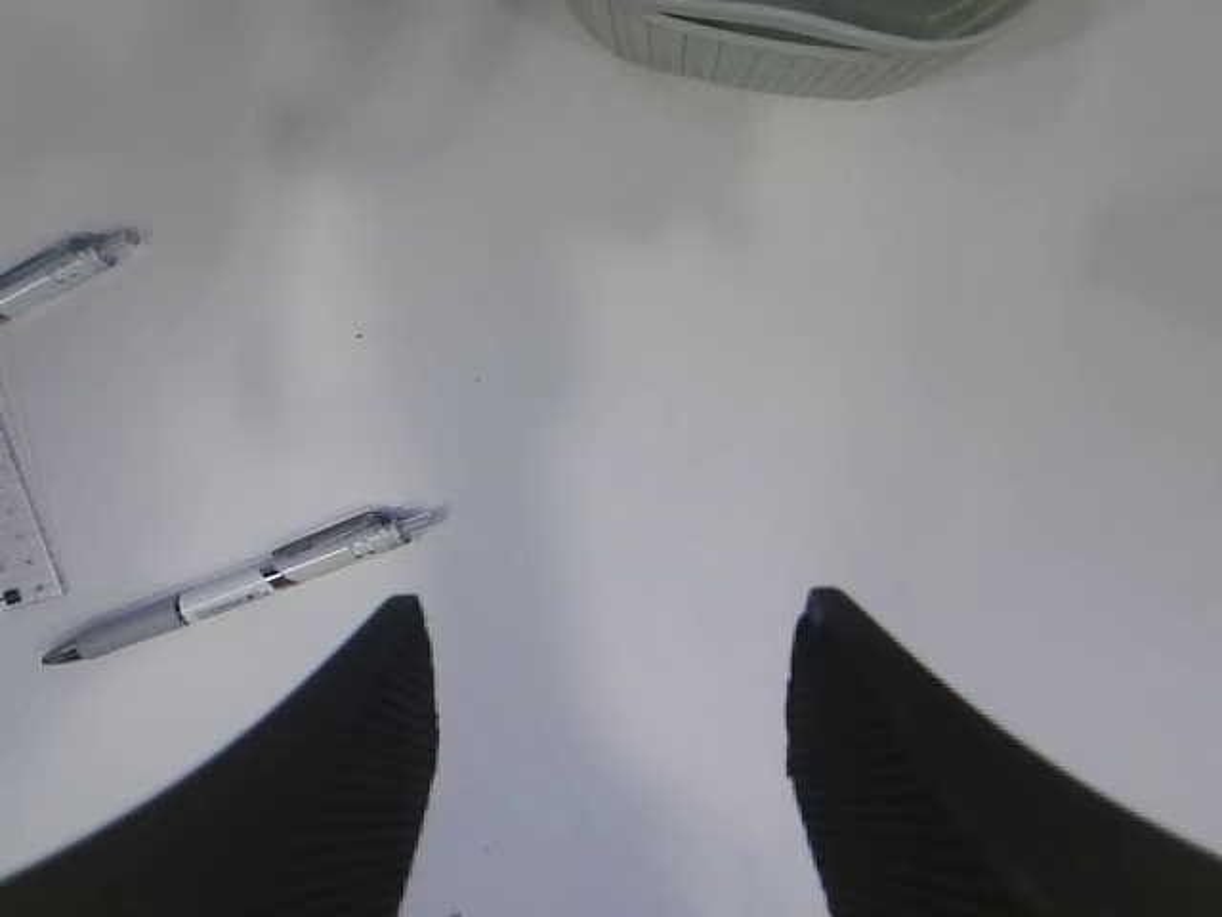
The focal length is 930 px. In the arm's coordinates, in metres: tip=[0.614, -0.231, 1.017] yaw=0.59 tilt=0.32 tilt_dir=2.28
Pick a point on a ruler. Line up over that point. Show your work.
Ruler: pixel (31, 581)
Going straight down, the gripper lands at: (617, 421)
Offset right in the picture ≈ -0.215 m
Offset up in the picture ≈ -0.059 m
Picture right, in the arm's axes = (cos(yaw), sin(yaw)) = (cos(0.59), sin(0.59)) = (0.831, 0.556)
Picture up, in the arm's axes = (-sin(yaw), cos(yaw)) = (-0.556, 0.831)
Move = offset right × picture right + offset up × picture up = -0.215 × (0.831, 0.556) + (-0.059) × (-0.556, 0.831) = (-0.146, -0.169) m
Goal = tip + move = (0.614, -0.231) + (-0.146, -0.169) = (0.468, -0.400) m
Length of the move = √((-0.146)² + (-0.169)²) = 0.223 m
Lined up before the move (within 0.02 m)? 0.223 ≥ 0.02, so no
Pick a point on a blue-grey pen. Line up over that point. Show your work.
Blue-grey pen: pixel (371, 533)
Going straight down, the gripper lands at: (617, 421)
Offset right in the picture ≈ -0.089 m
Offset up in the picture ≈ -0.039 m
Picture right, in the arm's axes = (cos(yaw), sin(yaw)) = (cos(0.59), sin(0.59)) = (0.831, 0.556)
Picture up, in the arm's axes = (-sin(yaw), cos(yaw)) = (-0.556, 0.831)
Move = offset right × picture right + offset up × picture up = -0.089 × (0.831, 0.556) + (-0.039) × (-0.556, 0.831) = (-0.052, -0.082) m
Goal = tip + move = (0.614, -0.231) + (-0.052, -0.082) = (0.562, -0.313) m
Length of the move = √((-0.052)² + (-0.082)²) = 0.097 m
Lined up before the move (within 0.02 m)? 0.097 ≥ 0.02, so no
